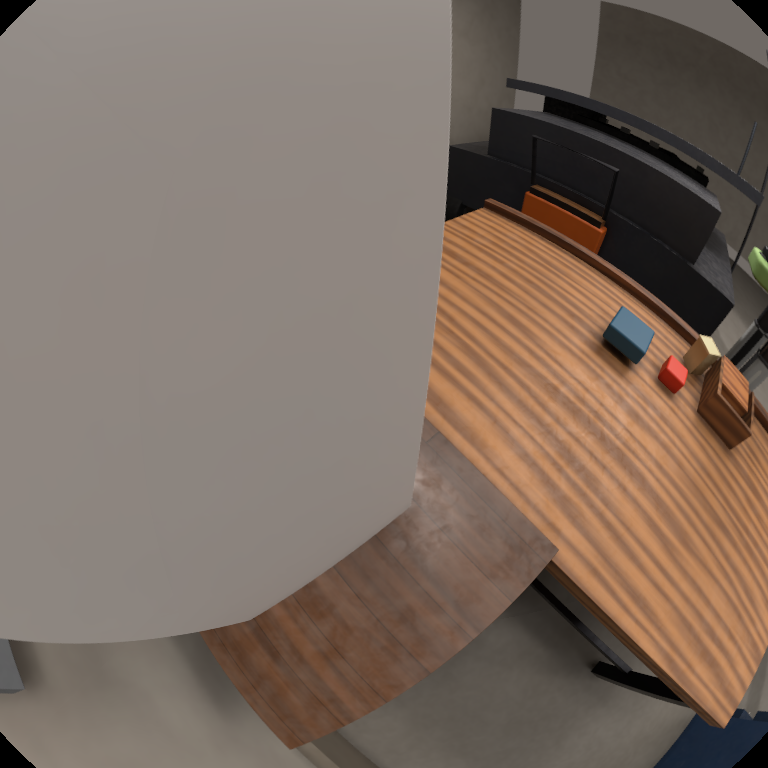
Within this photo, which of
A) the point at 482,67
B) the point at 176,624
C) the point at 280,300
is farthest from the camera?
the point at 482,67

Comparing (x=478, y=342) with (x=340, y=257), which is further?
(x=478, y=342)

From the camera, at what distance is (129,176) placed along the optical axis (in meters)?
0.04

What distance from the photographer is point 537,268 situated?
0.98m

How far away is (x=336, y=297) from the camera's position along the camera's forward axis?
103 mm

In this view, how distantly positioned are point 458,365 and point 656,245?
1.69 m

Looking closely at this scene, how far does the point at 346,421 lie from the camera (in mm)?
166

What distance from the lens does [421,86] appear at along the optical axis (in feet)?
0.20

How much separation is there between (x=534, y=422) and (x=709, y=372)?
78.8 cm

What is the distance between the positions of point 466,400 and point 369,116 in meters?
0.68

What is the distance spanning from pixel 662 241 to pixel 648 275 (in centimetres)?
24.9

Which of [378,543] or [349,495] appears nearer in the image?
[349,495]

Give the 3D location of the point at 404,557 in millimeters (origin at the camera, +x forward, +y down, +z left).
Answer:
(510, 317, -37)

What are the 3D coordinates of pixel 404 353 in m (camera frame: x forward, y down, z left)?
(0.159, -0.016, -0.011)

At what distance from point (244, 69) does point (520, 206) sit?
2.46 meters

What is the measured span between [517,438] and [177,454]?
2.207 feet

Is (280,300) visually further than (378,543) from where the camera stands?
No

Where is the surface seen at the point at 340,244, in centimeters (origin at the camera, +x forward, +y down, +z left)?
(8.8, -4.3, 1.3)

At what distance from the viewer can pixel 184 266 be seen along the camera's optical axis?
0.06 m

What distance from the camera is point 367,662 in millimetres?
398

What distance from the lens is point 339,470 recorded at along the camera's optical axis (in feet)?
0.68

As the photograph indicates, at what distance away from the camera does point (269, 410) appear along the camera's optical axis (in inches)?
4.63

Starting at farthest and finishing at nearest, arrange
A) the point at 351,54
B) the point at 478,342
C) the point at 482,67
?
the point at 482,67 > the point at 478,342 > the point at 351,54
